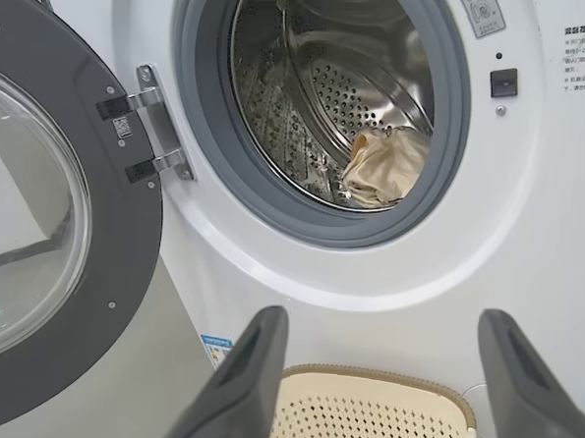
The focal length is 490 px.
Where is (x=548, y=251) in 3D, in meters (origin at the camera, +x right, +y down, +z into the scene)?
(0.220, 0.028, 0.389)

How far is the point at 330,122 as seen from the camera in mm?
789

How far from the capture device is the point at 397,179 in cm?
56.7

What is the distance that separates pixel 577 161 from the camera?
0.346m

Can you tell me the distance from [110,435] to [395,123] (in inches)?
26.22

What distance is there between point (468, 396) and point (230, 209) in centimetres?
35.4

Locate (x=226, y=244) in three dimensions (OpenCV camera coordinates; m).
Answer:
(-0.081, 0.033, 0.626)

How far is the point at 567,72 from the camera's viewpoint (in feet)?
1.065

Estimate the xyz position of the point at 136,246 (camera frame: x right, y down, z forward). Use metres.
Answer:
(-0.173, 0.033, 0.572)

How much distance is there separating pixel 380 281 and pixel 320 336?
125mm

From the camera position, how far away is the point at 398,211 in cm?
47.9

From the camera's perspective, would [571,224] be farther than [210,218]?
No

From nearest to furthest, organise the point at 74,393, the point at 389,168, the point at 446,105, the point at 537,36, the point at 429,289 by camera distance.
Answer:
1. the point at 537,36
2. the point at 446,105
3. the point at 429,289
4. the point at 389,168
5. the point at 74,393

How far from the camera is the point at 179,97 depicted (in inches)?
21.98

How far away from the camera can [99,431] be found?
806 millimetres

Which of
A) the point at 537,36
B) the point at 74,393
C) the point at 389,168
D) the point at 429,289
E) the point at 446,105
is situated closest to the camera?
the point at 537,36

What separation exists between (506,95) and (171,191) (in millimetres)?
409

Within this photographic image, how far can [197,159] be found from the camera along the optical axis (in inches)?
23.39

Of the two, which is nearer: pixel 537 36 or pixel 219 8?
pixel 537 36

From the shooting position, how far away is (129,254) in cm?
56.8

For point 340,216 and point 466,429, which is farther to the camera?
point 340,216

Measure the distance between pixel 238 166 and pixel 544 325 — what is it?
0.372 meters

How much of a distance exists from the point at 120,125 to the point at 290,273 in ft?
0.816
